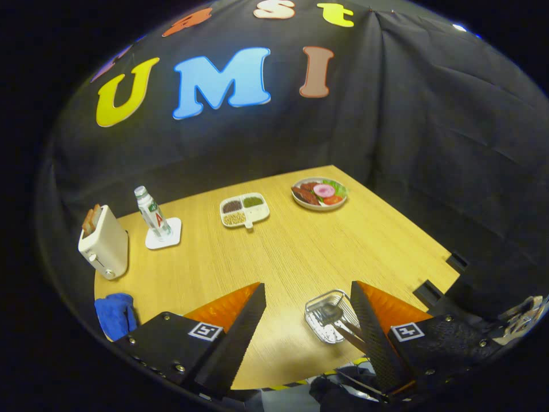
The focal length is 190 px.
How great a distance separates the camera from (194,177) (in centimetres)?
69.4

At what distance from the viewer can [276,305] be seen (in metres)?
0.319

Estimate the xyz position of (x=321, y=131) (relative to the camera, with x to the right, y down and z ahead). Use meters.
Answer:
(0.188, -0.377, 0.742)

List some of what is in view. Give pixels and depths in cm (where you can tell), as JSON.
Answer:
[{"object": "white toaster", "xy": [104, 246]}, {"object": "small clear square plate", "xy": [321, 331]}, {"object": "wooden table", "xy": [297, 257], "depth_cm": 42.7}, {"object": "fork", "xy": [353, 335]}, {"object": "white coaster", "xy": [156, 244], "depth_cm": 47.8}, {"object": "blue cloth", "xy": [113, 313]}]

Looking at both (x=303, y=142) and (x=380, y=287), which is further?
(x=303, y=142)

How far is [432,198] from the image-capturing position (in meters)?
0.485

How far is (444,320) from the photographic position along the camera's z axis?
0.043m

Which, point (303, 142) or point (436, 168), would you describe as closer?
point (436, 168)

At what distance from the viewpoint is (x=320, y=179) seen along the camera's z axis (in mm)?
723

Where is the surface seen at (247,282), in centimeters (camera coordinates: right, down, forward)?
(-6.5, 18.7, 37.6)

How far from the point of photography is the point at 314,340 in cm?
24.1

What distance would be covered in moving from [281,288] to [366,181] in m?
0.687

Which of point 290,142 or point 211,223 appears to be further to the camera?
point 290,142

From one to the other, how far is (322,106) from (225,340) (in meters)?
0.839

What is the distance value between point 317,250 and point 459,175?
530 millimetres

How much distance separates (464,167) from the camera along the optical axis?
1.116 feet

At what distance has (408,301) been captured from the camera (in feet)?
0.867

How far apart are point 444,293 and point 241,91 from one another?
90.7cm
